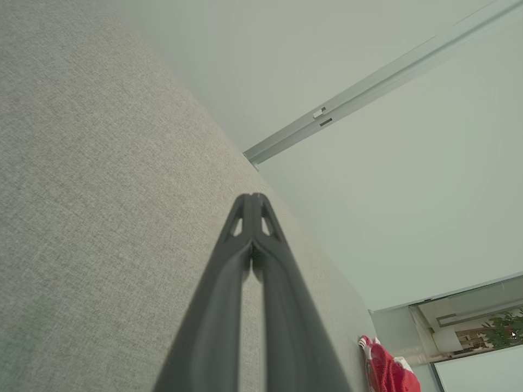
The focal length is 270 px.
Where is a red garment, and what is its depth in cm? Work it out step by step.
Position in the image: (391, 377)
Edge pixels: (366, 370), (404, 360)
Size in pixels = sqrt((404 - 366)^2 + (370 - 360)^2) = 39 px
Physical size ≈ 6.5 cm
Distance from the camera = focal length * physical size / size in pixels = 270 * 6.5 / 39 = 45.0 cm
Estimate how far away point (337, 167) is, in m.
0.803
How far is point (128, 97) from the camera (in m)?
0.273
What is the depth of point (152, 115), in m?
0.292
